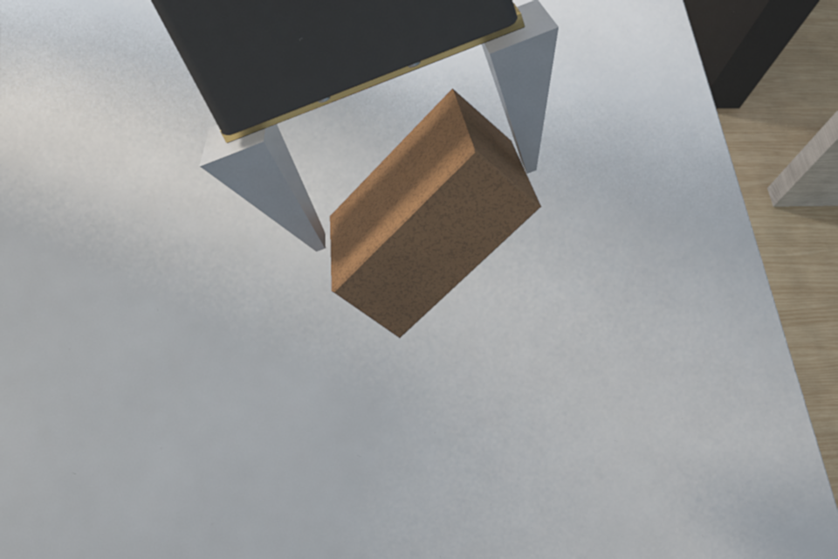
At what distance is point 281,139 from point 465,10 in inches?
3.61

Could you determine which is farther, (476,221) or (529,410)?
(529,410)

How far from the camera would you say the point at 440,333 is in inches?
20.95

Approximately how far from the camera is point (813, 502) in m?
0.517

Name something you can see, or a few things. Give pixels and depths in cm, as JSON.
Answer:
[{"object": "box", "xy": [428, 215], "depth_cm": 32.1}]

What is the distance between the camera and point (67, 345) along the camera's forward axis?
49.6cm

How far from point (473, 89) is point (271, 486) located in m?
0.308

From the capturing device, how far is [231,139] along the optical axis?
32.3 centimetres

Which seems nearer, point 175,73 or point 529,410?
point 529,410

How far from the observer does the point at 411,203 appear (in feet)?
1.064

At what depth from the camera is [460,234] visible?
0.327 metres

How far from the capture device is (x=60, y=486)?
1.515ft

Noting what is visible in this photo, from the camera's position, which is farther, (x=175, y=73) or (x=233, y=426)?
(x=175, y=73)

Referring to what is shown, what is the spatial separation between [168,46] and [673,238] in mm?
364

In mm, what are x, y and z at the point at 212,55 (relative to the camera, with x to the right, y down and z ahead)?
(-69, -75, 295)

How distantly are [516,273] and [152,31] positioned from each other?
29.9cm

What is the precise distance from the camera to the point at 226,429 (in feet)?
1.600

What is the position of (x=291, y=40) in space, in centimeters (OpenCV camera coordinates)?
(-4.3, -8.0, 29.5)
